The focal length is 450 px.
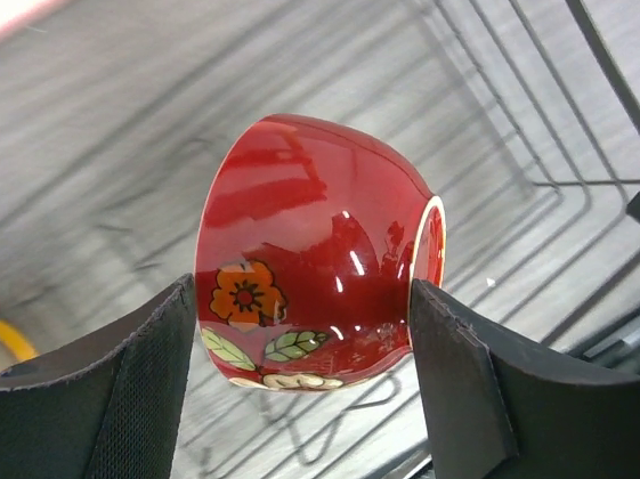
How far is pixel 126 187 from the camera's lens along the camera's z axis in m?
0.335

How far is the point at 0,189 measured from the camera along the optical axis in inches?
12.61

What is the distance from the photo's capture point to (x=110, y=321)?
1.126 ft

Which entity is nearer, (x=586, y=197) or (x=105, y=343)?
(x=105, y=343)

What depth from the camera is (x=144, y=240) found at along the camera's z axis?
34.1cm

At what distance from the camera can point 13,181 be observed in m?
0.321

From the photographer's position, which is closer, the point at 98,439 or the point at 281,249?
the point at 98,439

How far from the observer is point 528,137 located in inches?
15.25

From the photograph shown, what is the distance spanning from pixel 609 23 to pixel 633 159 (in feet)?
0.403

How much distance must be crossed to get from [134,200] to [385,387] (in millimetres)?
258

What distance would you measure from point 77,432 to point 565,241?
1.397ft

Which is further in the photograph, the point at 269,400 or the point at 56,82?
the point at 269,400

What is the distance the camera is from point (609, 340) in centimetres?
42.5

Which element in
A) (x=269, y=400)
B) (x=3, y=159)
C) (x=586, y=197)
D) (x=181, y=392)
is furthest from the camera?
(x=586, y=197)

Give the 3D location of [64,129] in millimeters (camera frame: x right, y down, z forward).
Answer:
(-187, -80, 323)

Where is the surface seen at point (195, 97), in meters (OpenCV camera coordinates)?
(-0.094, -0.107, 0.336)

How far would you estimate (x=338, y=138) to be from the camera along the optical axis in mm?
152

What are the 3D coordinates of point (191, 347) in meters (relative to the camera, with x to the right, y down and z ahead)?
(-0.039, 0.032, 0.135)

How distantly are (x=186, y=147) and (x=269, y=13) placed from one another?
0.121 m

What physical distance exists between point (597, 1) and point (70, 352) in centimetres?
47.6

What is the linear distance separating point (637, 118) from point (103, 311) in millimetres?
489

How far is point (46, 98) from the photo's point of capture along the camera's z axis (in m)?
0.319

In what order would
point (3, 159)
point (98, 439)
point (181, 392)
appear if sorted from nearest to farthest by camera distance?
point (98, 439) → point (181, 392) → point (3, 159)
